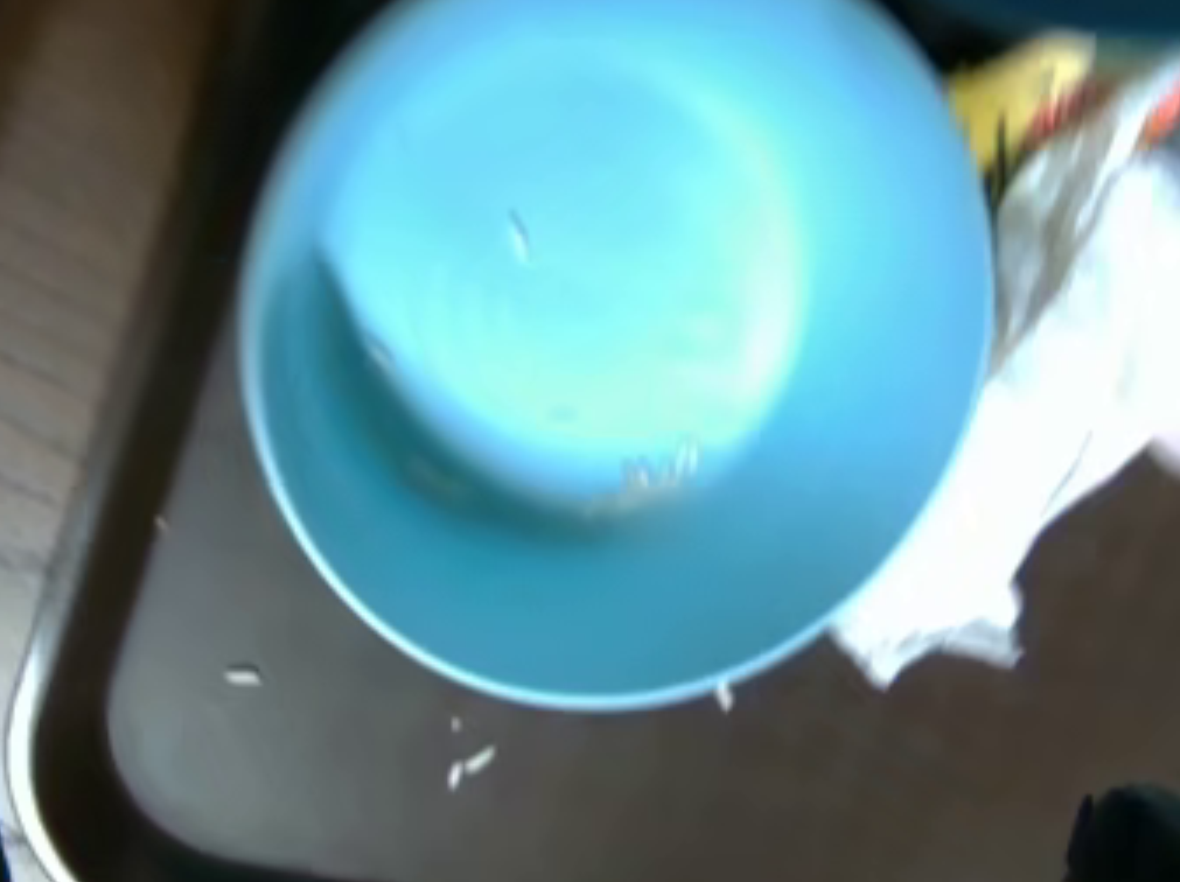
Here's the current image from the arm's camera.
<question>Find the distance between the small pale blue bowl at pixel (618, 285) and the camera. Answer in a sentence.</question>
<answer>That's 8.5 in.</answer>
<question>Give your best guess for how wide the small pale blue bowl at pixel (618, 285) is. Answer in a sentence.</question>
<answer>I'd put it at 4.7 in.</answer>
